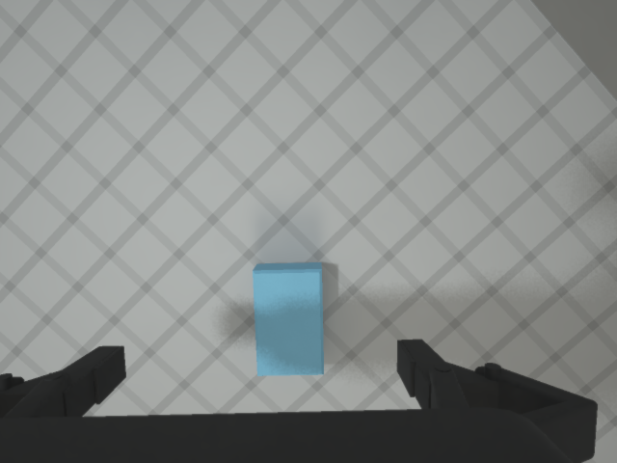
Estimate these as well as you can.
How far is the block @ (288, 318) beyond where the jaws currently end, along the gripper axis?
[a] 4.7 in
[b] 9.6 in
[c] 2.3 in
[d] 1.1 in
c
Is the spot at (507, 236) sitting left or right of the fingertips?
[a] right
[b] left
a
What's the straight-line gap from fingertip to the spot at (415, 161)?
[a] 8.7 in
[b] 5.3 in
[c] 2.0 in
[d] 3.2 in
b
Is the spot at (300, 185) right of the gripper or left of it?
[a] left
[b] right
b
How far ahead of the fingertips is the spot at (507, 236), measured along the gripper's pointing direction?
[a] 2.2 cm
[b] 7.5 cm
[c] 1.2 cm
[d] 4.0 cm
b
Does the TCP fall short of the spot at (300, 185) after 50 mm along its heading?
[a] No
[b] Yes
b
